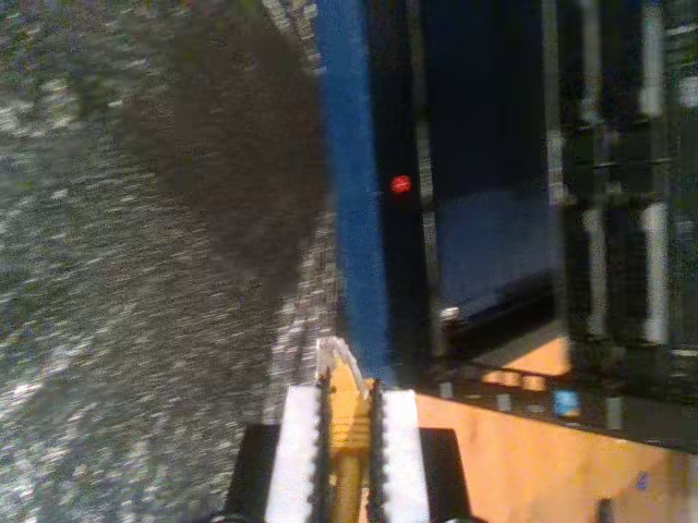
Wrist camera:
Depth order question: does point (553,53) come after the red light at (400,185) going away from the camera?
Answer:
no
Check whether the distance from the camera to point (658,238) exceeds 70cm.
Answer:
no
How far away does point (561,191) sit from the point where this was shot? No need to be exact. Tell me briefly.
Answer:
From the lens, point (561,191) is about 35cm away.
quick check: point (12,422) or point (420,57) closer to cam? Tell me briefly.
Answer:
Looking at point (12,422) and point (420,57), the camera sits closer to point (12,422).
How far is point (34,361) located from the red light at (400,185)? No need to be exact. Tell me briefly.
Answer:
The distance of point (34,361) from the red light at (400,185) is about 23cm.
